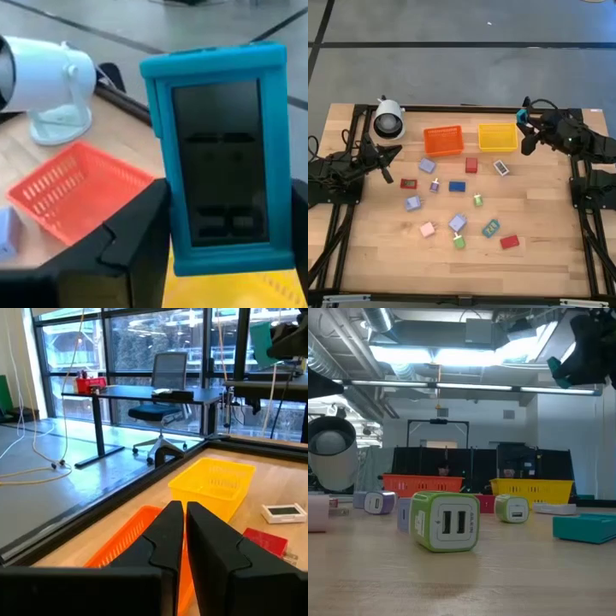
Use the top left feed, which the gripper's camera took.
| the teal block at x=219, y=148_width | 3.2 cm |
| the teal block at x=219, y=148 real-world length | 6.0 cm |
